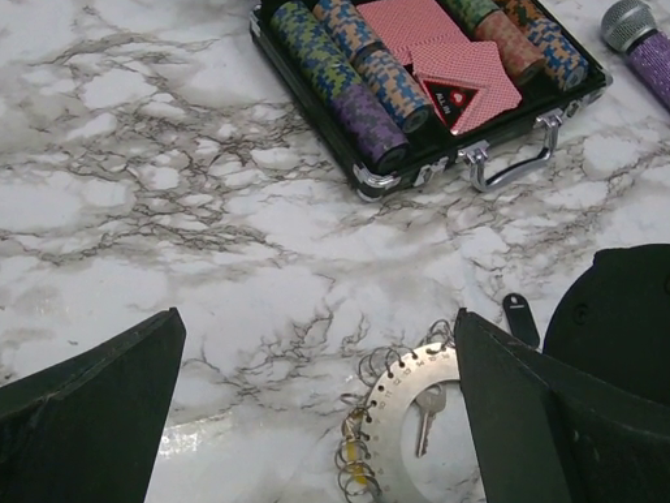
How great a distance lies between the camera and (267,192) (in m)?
0.41

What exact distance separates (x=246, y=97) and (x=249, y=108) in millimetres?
13

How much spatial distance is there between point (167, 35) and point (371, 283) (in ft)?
0.96

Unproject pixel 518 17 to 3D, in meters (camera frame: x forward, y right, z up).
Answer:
(0.509, 0.184, 0.234)

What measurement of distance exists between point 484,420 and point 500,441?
0.01m

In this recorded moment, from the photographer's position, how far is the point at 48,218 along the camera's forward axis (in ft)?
1.20

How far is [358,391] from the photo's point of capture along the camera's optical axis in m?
0.35

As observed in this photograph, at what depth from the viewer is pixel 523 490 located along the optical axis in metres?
0.10

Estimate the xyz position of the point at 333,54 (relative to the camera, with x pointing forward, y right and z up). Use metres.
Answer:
(0.427, -0.001, 0.164)

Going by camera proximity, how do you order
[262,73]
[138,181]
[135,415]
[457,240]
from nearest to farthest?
[135,415]
[138,181]
[457,240]
[262,73]

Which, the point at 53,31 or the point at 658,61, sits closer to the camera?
the point at 53,31

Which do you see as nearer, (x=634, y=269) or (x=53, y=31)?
(x=634, y=269)

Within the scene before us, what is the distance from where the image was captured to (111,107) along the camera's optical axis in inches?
16.52

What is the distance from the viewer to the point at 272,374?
0.35m

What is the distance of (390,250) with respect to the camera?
0.41 m

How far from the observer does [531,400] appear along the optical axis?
93mm

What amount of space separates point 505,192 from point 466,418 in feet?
0.68

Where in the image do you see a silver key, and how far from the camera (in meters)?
(427,415), 0.353 meters

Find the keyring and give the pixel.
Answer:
[403,456]
